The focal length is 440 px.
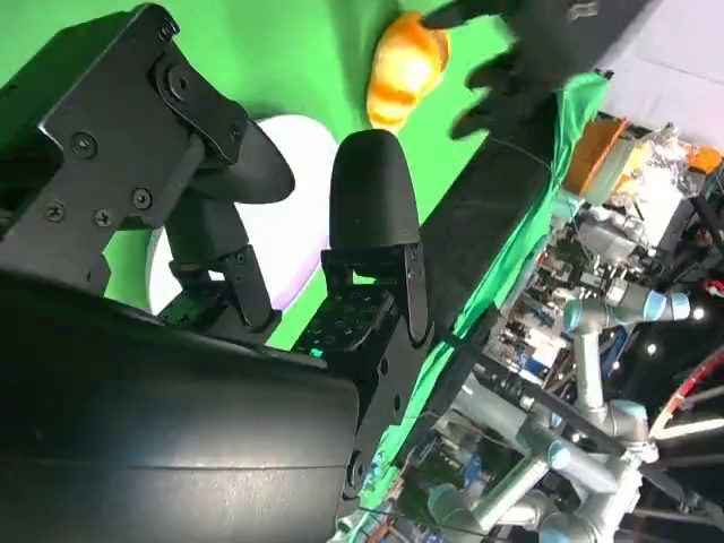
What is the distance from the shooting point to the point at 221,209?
130mm

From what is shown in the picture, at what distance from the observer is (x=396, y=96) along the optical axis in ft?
1.14

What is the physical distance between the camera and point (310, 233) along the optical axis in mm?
378

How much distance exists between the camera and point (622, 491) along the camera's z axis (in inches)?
39.87

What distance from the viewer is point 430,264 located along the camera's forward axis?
89.4cm

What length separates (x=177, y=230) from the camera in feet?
0.42

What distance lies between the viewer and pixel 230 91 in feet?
0.84

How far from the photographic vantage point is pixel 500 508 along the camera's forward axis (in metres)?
0.99

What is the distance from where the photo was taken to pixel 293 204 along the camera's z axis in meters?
0.35
